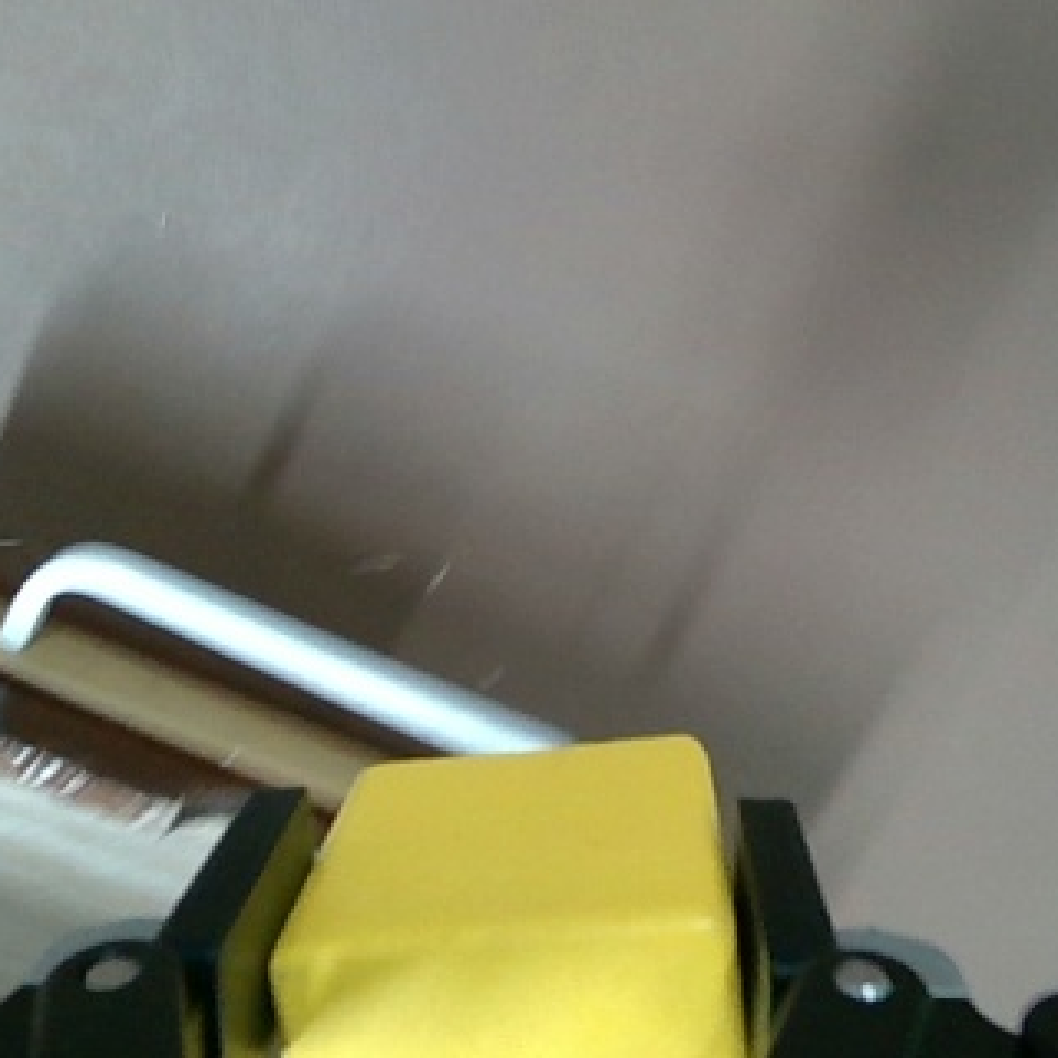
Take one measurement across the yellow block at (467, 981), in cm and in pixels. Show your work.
Physical size ~ 4.5 cm
Endpoints: (277, 999), (734, 958)
Size in the image = sqrt((734 - 277)**2 + (999 - 958)**2) = 459 px
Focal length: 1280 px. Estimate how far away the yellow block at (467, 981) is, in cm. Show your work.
Depth = focal length * physical size / size in the image = 1280 * 4.5 / 459 = 12.5 cm
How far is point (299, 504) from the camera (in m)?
0.492
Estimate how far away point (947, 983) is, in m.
0.121
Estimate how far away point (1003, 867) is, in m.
0.553
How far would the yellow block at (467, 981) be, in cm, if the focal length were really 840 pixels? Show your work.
Depth = focal length * physical size / size in the image = 840 * 4.5 / 459 = 8.2 cm
